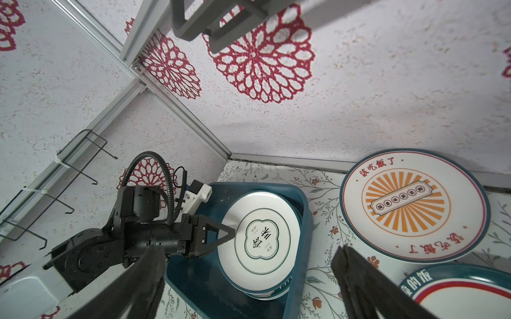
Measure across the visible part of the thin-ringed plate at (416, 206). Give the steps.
Real span ≈ 17.2 cm
Edges: (394, 257), (435, 154)
Apparent span = √((435 - 394)² + (257 - 154)²) = 111 px
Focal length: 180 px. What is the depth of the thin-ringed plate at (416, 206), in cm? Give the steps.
Depth = focal length × real span / apparent span = 180 × 17.2 / 111 = 27.9 cm
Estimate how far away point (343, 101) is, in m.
0.307
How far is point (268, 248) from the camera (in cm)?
35.6
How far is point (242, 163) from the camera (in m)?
0.627
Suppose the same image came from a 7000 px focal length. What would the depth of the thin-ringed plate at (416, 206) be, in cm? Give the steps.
Depth = focal length × real span / apparent span = 7000 × 17.2 / 111 = 1084.7 cm
